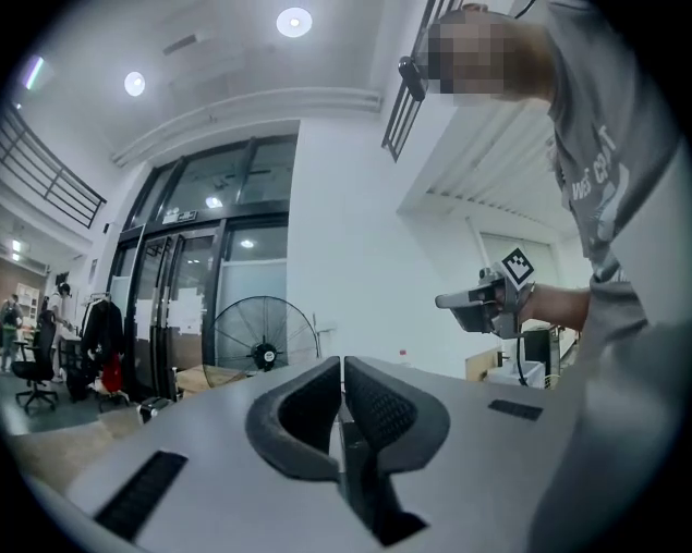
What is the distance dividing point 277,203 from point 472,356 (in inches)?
110.94

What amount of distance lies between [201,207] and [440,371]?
361.2cm

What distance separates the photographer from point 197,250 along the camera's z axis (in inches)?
64.51

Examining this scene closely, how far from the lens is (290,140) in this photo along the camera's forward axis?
2424mm

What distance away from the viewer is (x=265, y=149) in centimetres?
235.1

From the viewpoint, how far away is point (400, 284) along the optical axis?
1502 millimetres

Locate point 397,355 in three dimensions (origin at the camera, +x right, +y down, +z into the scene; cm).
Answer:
(44.7, 68.5, 131.7)

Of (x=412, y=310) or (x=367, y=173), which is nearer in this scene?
(x=412, y=310)

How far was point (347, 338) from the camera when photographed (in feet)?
4.304

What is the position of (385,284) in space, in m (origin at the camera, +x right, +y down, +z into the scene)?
(0.359, 0.075, 1.482)

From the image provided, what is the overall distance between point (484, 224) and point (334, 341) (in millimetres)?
2548

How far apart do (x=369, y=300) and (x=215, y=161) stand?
11.587 ft

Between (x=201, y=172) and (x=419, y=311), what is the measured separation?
155.99 inches

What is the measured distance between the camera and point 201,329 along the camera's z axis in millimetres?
1381

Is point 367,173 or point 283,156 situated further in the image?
point 283,156

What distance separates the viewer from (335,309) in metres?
1.364

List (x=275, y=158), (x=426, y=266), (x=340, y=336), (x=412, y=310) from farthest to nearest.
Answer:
(x=275, y=158) → (x=426, y=266) → (x=412, y=310) → (x=340, y=336)

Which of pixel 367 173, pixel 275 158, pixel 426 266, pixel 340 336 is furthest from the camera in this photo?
pixel 275 158

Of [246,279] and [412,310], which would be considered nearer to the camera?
[412,310]

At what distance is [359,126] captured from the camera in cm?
221.9

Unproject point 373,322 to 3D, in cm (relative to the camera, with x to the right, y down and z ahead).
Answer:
(23.4, 39.8, 137.4)

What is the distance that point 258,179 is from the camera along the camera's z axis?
213.0 cm

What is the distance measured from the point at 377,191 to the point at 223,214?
1915mm
